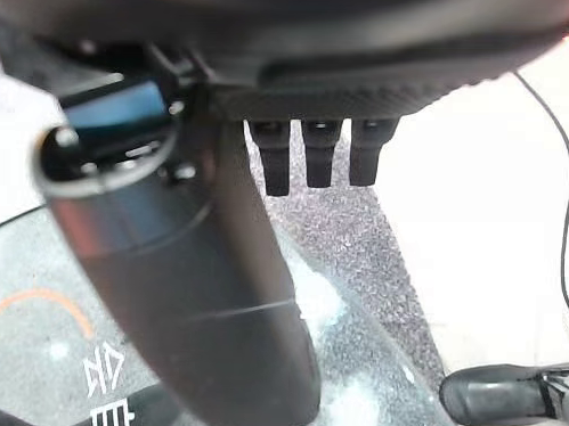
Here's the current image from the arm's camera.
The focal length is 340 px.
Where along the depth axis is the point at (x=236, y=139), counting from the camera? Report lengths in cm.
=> 6.3 cm.
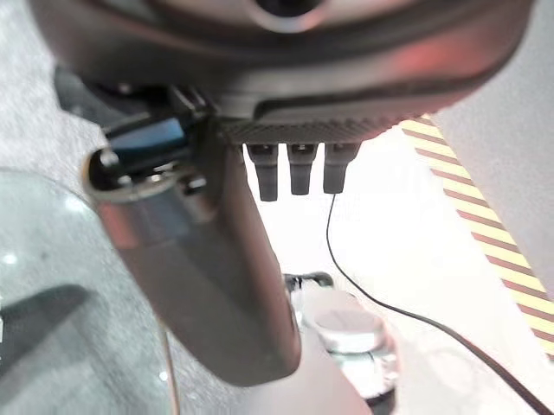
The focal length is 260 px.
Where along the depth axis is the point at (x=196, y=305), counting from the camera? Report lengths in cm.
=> 6.4 cm.
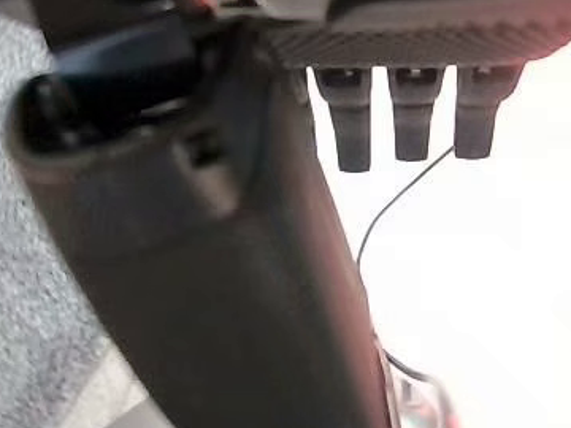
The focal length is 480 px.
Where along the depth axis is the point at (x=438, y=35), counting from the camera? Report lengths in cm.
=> 6.6 cm.
